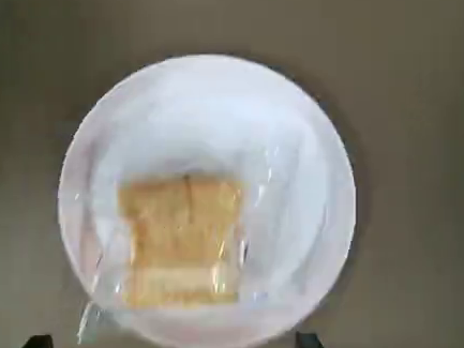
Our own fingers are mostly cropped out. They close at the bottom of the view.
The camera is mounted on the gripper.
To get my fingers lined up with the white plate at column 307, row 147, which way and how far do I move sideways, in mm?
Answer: right by 76 mm
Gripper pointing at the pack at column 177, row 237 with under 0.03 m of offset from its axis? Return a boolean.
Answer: true
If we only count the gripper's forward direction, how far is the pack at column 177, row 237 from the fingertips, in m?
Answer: 0.120 m
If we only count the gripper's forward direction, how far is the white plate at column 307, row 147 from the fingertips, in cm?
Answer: 11.7 cm
